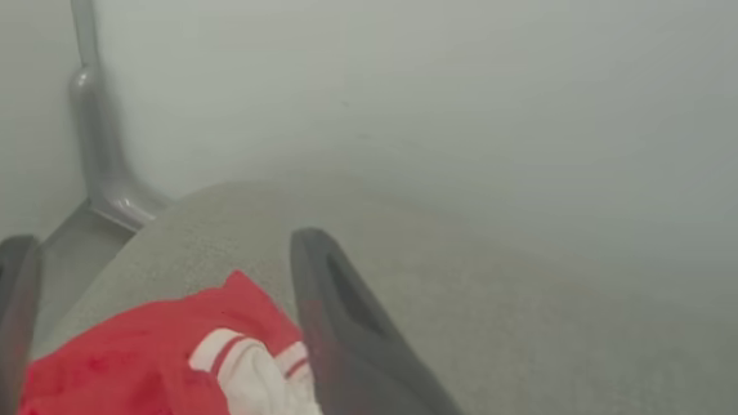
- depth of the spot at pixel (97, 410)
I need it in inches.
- 7.4 inches
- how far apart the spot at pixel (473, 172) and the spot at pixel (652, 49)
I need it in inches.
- 6.3 inches
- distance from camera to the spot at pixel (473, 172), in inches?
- 22.6 inches
